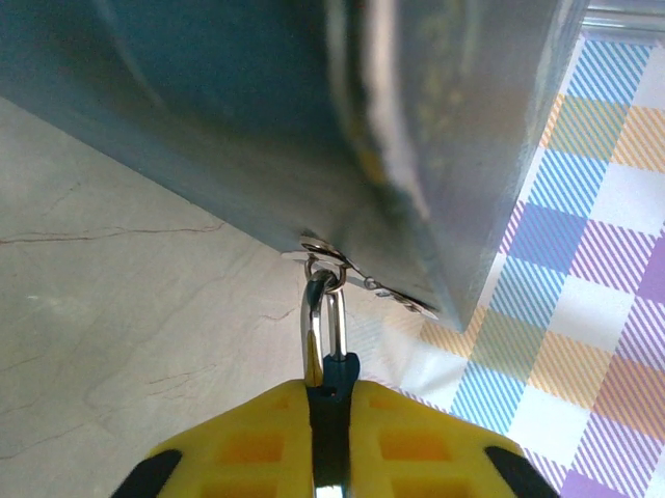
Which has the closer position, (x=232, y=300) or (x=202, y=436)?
(x=202, y=436)

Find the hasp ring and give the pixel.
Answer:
(343, 276)

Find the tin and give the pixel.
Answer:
(313, 115)

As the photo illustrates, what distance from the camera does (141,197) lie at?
0.10 metres

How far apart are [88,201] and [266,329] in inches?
4.00

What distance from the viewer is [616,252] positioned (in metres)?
0.58

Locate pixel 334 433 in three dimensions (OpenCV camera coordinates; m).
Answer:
(0.002, 0.037, 0.082)

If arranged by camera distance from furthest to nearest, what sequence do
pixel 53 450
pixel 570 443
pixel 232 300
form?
pixel 570 443
pixel 232 300
pixel 53 450

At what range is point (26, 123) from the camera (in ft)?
0.23

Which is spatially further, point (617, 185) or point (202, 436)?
point (617, 185)

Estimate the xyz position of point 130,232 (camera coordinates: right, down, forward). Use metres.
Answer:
(-0.047, -0.004, 0.097)

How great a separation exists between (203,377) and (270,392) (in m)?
0.07

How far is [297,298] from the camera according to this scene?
0.627 feet

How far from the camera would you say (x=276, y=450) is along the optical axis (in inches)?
2.51

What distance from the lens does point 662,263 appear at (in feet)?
1.83

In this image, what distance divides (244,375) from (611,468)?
629mm

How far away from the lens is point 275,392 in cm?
8.3

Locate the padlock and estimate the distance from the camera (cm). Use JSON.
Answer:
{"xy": [333, 365], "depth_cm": 8.9}

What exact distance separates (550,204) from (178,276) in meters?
0.64

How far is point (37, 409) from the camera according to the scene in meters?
0.09
